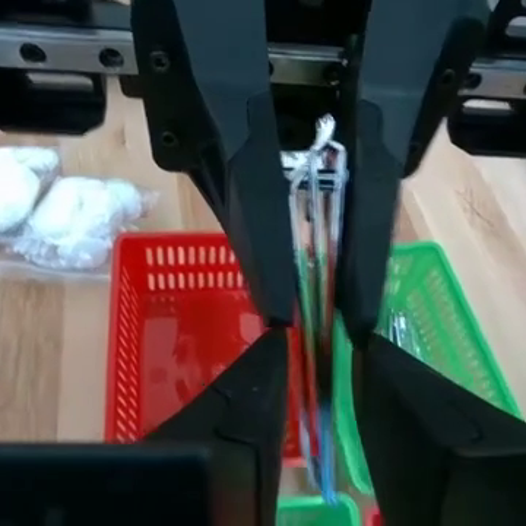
Right or left: which way to slide the gripper toward the green basket at column 422, row 287?
Right.
Operator question: is the red basket at column 184, row 322 to the gripper's left in this view? Return a boolean.
True
